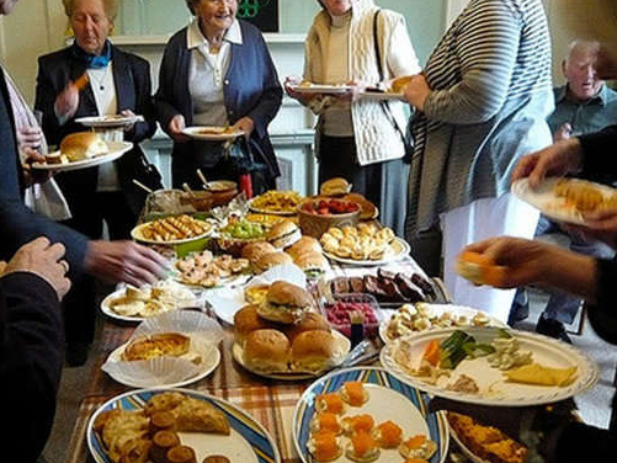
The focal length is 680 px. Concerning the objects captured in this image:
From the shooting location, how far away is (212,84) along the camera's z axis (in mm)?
3196

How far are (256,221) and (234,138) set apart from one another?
0.67m

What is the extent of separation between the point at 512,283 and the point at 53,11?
11.5ft

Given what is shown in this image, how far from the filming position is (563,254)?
3.62ft

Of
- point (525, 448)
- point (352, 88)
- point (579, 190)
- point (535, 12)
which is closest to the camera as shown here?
point (525, 448)

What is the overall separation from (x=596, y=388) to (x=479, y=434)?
1.99 meters

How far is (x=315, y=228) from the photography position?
2.25 m

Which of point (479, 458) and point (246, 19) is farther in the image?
point (246, 19)

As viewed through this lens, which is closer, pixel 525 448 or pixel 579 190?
pixel 525 448

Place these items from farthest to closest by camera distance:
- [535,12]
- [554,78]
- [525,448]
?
[554,78]
[535,12]
[525,448]

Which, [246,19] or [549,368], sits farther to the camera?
[246,19]

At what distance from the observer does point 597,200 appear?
147 cm

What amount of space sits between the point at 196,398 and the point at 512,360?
0.58 m

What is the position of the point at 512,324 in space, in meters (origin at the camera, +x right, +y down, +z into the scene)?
(1.00, 0.45, 3.34)

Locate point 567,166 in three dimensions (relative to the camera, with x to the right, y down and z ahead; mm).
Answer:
(641, -160, 1702)

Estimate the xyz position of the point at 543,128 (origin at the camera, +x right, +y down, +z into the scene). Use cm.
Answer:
(84, -37, 245)

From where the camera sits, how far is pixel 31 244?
106 centimetres

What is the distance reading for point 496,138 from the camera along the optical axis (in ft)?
7.74

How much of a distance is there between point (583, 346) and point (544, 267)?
2406 millimetres

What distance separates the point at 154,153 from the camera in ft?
13.7

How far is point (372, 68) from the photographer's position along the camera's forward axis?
3.10 m

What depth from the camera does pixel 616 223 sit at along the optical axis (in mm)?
1276

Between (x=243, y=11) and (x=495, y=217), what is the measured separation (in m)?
2.46
